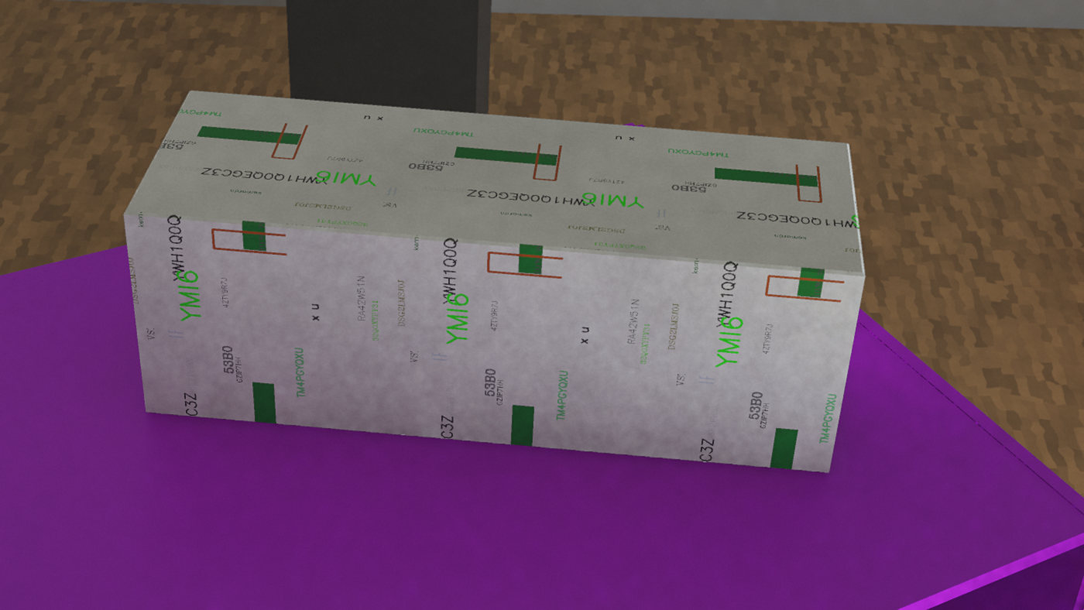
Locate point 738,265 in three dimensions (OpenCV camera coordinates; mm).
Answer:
(55, -11, 480)

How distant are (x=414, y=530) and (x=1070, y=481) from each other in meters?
1.788

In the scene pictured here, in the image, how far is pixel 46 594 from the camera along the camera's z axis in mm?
465

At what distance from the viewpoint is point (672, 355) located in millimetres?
499

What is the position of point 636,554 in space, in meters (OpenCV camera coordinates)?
(0.027, 0.071, 0.488)

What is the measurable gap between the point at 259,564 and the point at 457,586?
0.055m

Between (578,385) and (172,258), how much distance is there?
123 mm

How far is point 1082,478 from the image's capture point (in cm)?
213.9

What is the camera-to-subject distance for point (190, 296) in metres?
0.502

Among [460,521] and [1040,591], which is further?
[1040,591]

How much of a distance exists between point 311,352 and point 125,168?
221.8 cm

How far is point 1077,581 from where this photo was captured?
1.705ft

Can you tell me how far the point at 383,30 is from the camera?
2109 mm

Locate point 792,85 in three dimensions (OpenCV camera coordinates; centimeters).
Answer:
(43.0, -37.7, 296.1)

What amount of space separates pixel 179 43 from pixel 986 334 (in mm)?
1468

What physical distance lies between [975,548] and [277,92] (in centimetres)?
246.6

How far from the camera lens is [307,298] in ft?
1.635

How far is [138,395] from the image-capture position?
53.6 centimetres

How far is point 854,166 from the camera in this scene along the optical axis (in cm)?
274.3
